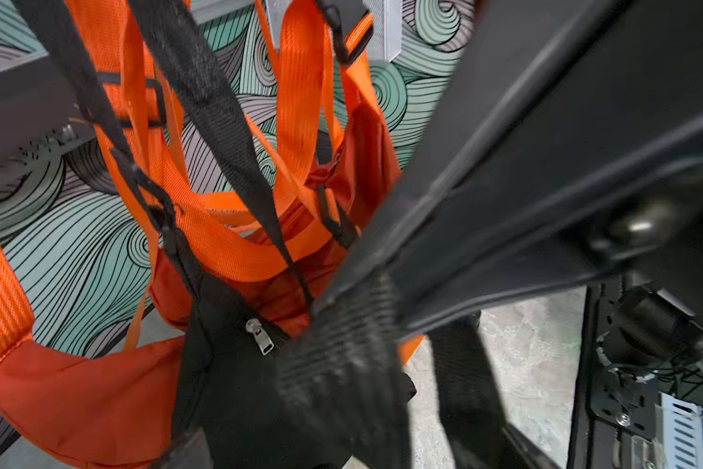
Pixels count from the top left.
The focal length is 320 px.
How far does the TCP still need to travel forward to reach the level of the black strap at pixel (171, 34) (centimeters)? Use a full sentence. Looking down the gripper's axis, the fingertips are behind the black strap at pixel (171, 34) by 9.1 cm.
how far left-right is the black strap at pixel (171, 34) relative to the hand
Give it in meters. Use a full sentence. The arm's lateral step to align the jaws with the black strap at pixel (171, 34) is 0.073 m to the left.
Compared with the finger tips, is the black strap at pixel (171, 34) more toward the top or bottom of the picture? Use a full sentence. The black strap at pixel (171, 34) is closer to the top edge than the finger tips.
